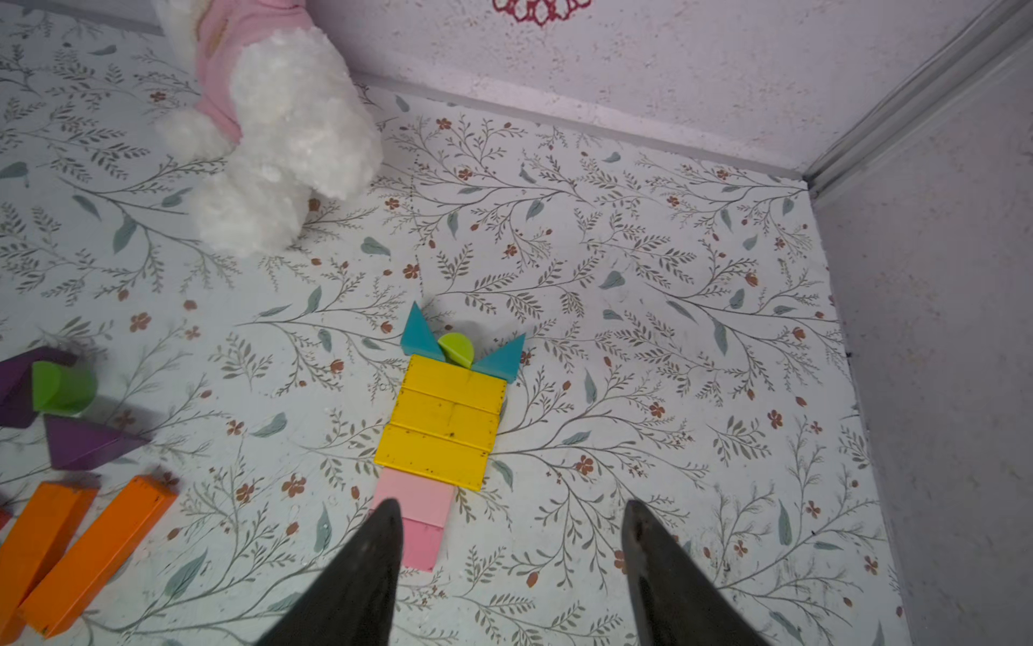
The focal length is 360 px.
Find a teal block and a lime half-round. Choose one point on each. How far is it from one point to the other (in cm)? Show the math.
Teal block: at (500, 364), depth ≈ 32.3 cm
Lime half-round: at (457, 346), depth ≈ 32.3 cm
Gap across the image ≈ 4.1 cm
Depth gap = 32.3 − 32.3 = 0.0 cm
Straight-line distance = √(gap across the image² + depth gap²) = √(4.1² + 0.0²) = 4.1 cm
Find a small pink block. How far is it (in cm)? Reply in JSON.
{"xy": [421, 543], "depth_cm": 27.8}
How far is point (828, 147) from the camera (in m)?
0.494
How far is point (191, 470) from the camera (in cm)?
28.6
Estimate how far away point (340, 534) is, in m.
0.285
